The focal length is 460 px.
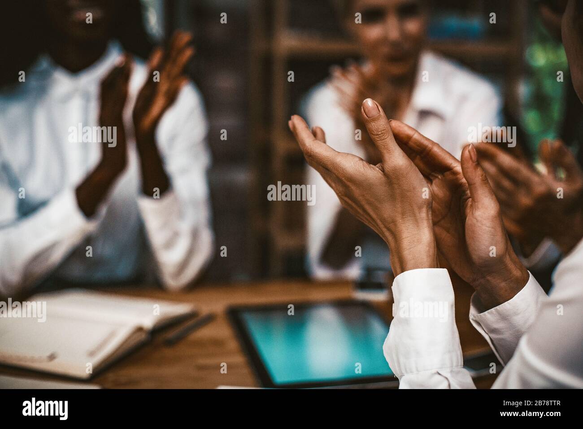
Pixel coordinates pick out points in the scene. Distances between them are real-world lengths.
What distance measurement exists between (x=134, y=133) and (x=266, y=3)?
1.28m

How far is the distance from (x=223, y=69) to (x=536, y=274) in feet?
5.97

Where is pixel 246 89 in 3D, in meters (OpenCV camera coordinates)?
(-0.22, -0.61, 2.24)

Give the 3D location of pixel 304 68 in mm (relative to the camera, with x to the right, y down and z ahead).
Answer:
(54, -617, 1932)

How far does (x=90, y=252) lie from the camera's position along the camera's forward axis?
140 cm

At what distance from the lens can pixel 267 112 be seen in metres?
2.18

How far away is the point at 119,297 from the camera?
98cm

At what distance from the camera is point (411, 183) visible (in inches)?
21.0

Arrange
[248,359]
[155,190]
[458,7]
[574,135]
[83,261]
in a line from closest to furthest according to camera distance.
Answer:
[248,359], [574,135], [155,190], [83,261], [458,7]

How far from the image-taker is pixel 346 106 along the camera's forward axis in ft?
4.25

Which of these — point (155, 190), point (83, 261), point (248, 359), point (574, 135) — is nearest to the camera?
point (248, 359)

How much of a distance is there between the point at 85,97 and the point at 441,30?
4.56 ft

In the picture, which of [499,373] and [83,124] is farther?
[83,124]

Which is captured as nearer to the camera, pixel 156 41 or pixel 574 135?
pixel 574 135

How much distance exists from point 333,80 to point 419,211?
1.37 meters

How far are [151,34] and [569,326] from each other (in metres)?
1.70

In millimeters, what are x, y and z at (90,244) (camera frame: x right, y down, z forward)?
(-618, 93, 1407)

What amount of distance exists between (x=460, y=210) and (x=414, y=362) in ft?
0.71

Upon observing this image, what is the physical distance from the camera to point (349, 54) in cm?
192

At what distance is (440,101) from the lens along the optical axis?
157 cm

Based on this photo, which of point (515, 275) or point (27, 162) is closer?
point (515, 275)

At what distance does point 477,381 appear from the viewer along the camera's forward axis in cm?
68

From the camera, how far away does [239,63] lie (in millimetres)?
2215
